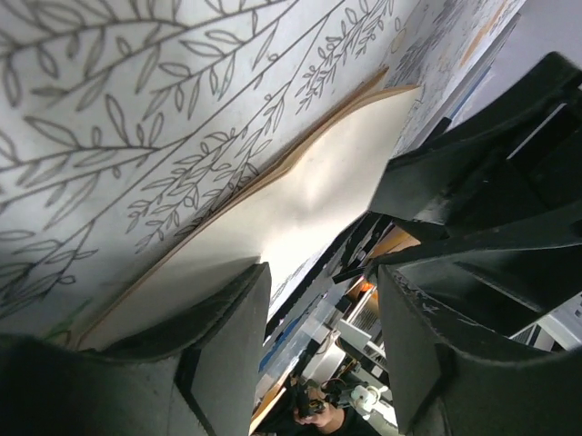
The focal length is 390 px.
pixel x=35, y=314 observed depth	0.064 m
viewer distance to pixel x=539, y=376	0.039 m
pixel x=90, y=261 → pixel x=35, y=314 length	0.011 m
nearer item, pixel x=131, y=177 vs pixel x=342, y=143	pixel x=131, y=177
depth at pixel x=430, y=199	0.196 m
pixel x=203, y=331 range from camera	0.083 m
estimated 3D distance, pixel x=131, y=177 to pixel x=430, y=199	0.164 m
